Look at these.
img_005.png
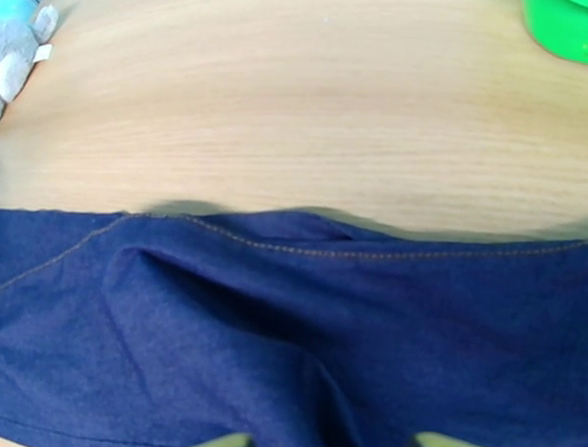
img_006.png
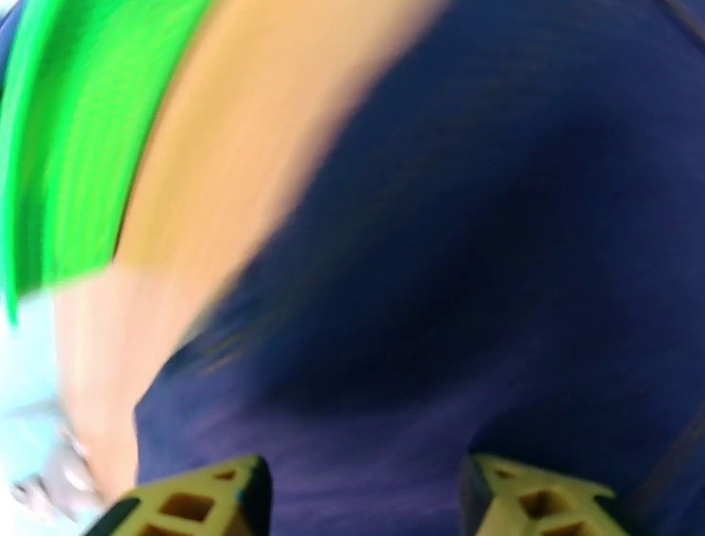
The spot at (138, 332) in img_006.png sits 24.7 centimeters from the camera.
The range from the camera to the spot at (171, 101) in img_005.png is 32.5 centimeters.
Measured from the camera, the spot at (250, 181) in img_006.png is 15.6 centimeters away.
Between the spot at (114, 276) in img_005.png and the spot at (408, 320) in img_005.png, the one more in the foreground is the spot at (408, 320) in img_005.png.
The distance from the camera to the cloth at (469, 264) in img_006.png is 10.4 centimeters.
